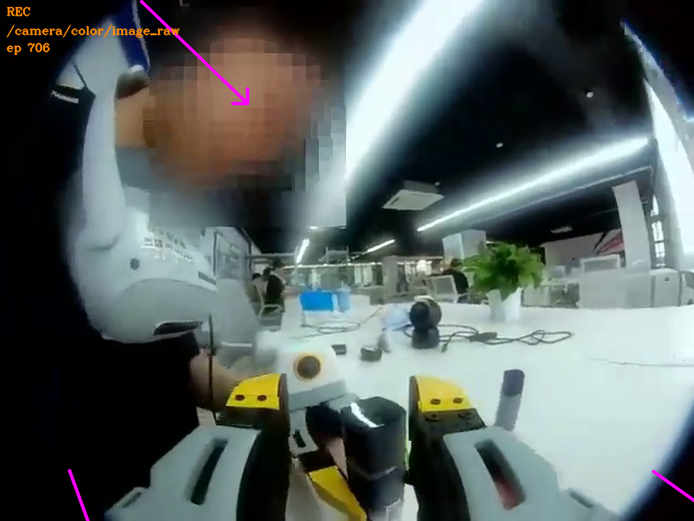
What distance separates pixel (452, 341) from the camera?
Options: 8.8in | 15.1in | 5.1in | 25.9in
25.9in
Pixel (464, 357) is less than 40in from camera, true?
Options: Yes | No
Yes
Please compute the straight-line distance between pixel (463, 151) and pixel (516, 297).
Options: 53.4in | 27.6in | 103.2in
103.2in
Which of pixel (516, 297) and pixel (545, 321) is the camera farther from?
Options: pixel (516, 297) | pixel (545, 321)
pixel (516, 297)
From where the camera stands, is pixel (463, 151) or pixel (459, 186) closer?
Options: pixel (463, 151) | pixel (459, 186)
pixel (463, 151)
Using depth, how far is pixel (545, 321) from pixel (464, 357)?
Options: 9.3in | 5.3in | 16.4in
16.4in
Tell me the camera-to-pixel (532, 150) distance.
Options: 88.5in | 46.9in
88.5in
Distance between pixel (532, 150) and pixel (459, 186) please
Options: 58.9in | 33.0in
58.9in
